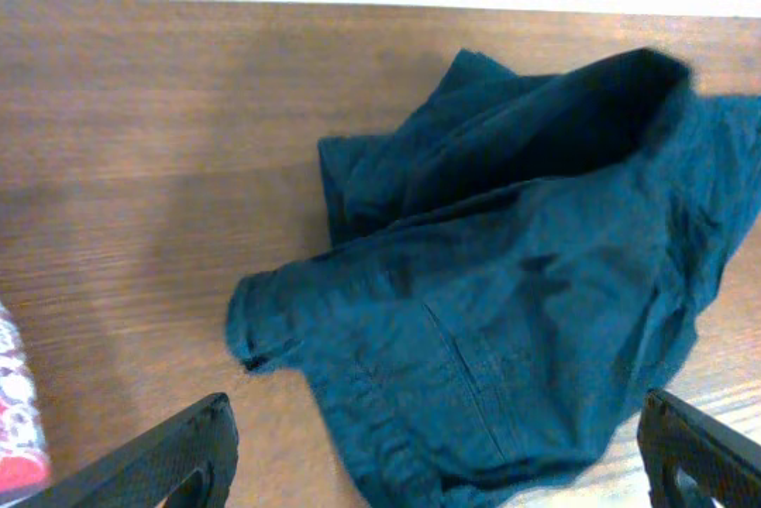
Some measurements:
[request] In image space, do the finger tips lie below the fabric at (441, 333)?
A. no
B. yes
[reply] B
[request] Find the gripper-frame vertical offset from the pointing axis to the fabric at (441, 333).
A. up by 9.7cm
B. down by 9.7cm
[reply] B
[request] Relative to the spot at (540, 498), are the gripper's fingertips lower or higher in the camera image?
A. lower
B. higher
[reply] B
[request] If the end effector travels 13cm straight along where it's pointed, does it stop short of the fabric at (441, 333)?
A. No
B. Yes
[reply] B
